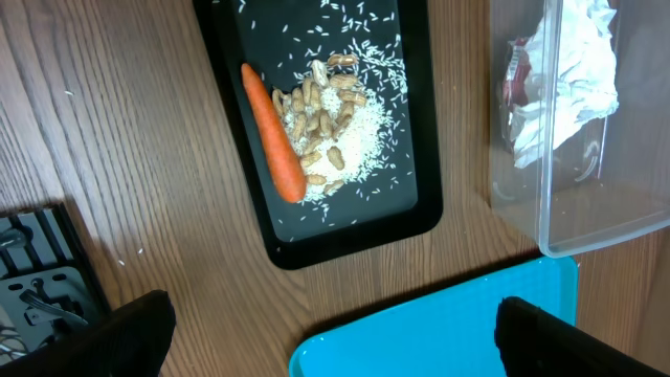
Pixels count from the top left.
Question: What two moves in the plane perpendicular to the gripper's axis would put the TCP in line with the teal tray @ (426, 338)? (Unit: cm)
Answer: The sideways and vertical offset from the gripper's axis to the teal tray @ (426, 338) is 12.4 centimetres right and 31.7 centimetres down.

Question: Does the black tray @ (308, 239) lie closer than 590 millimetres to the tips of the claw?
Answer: yep

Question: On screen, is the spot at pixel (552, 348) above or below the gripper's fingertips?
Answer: The spot at pixel (552, 348) appears below the gripper's fingertips in the camera image.

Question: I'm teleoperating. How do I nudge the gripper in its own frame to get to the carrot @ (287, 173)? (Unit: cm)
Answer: The fingertips will meet the carrot @ (287, 173) after a gripper-frame move of 4.7 centimetres left, 5.6 centimetres down and 22.7 centimetres forward.

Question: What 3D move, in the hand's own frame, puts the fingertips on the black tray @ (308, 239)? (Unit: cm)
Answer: The fingertips will meet the black tray @ (308, 239) after a gripper-frame move of 3.1 centimetres left, 14.4 centimetres down and 24.6 centimetres forward.

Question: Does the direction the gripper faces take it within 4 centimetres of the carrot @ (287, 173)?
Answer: nope

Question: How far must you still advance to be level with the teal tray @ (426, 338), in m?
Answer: Along the tool axis, the teal tray @ (426, 338) sits beyond the tool tip by 0.258 metres.

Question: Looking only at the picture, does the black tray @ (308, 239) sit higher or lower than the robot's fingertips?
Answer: The black tray @ (308, 239) is higher in the picture.

